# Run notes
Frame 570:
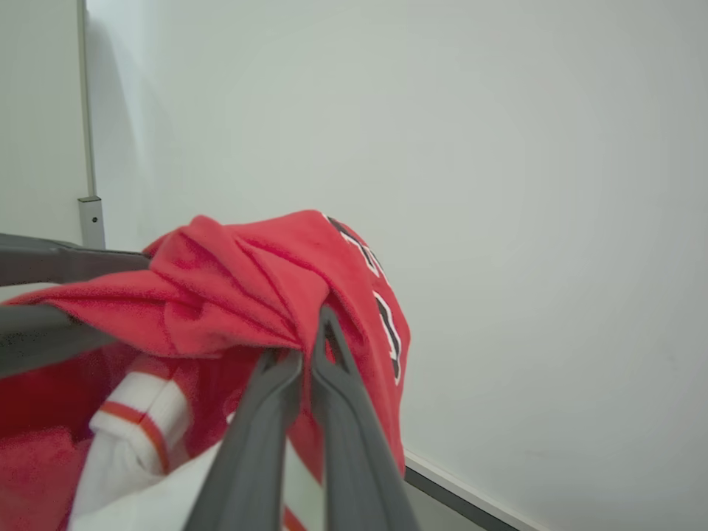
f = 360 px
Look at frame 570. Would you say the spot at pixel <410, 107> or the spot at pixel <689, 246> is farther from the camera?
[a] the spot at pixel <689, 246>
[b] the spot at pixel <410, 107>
b
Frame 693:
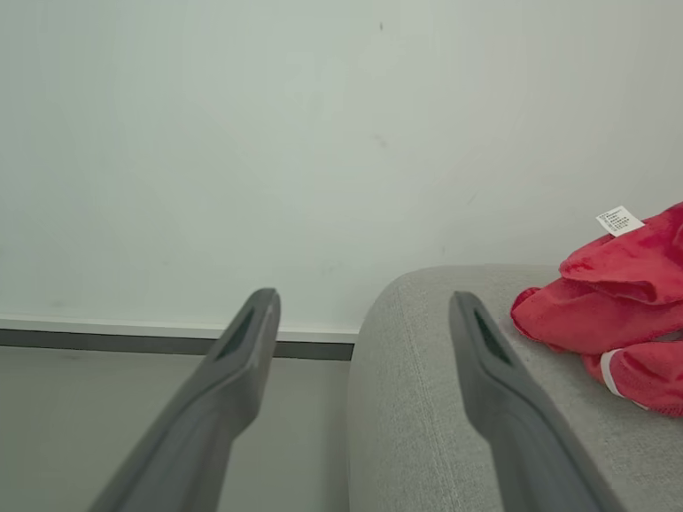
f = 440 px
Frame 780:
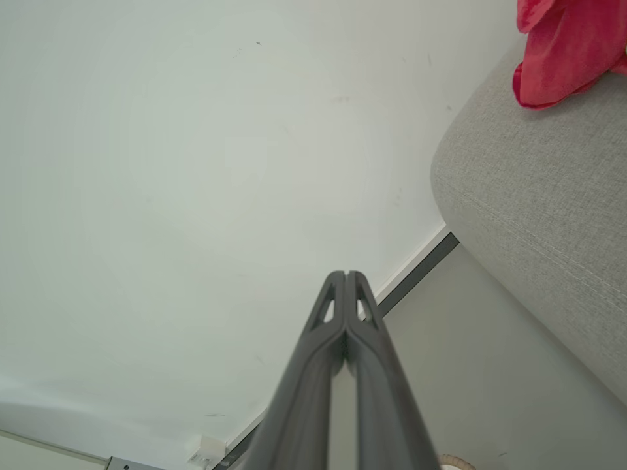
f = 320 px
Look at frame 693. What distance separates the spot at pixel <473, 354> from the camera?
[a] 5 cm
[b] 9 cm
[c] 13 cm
b
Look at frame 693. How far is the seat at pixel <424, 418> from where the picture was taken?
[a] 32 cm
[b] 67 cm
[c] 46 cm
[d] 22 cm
a
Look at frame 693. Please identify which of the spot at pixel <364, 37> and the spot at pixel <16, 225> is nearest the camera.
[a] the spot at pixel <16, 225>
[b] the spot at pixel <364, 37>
b
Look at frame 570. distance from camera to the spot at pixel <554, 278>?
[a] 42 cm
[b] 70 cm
a
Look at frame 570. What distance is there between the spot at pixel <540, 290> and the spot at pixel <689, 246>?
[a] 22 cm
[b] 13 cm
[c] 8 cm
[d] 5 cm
b
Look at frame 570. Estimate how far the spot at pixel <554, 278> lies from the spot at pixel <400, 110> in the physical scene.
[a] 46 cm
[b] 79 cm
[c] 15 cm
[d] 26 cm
d
